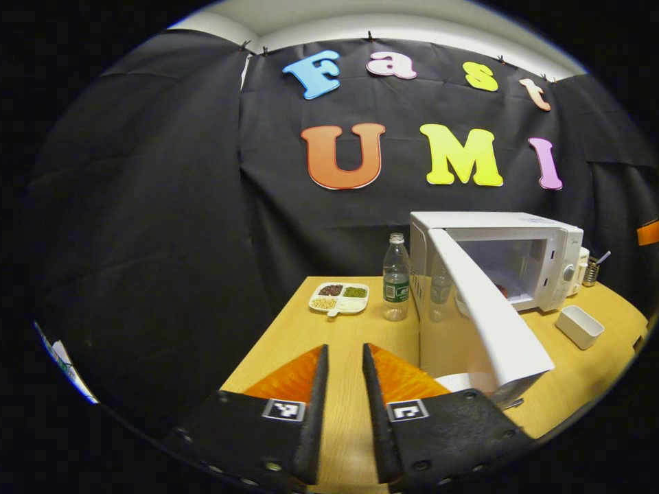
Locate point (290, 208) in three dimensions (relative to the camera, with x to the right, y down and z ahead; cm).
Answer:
(-13.9, -15.0, 74.6)

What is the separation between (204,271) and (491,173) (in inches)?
43.41

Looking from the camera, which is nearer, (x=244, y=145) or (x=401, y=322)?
(x=401, y=322)

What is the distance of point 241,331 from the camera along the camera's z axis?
0.714 meters

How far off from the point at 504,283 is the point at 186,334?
0.957 metres

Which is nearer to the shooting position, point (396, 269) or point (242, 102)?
point (396, 269)

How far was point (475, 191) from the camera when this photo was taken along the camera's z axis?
667 mm

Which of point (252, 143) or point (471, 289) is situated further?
point (252, 143)

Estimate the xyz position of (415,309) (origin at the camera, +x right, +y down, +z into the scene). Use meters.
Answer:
(0.200, 0.169, 0.468)

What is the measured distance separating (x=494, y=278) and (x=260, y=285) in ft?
2.552

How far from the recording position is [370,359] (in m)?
0.114

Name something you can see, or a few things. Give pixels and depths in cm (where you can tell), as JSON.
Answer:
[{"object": "water bottle", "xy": [397, 286]}, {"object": "door", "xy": [490, 323], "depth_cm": 9.4}]

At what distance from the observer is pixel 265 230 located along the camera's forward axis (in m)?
0.770

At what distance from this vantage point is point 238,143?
70.2 cm

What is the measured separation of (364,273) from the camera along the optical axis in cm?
76.5

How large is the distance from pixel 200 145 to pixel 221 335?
0.722 m

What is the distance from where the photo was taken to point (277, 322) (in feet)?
1.521

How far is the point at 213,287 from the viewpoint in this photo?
25.13 inches
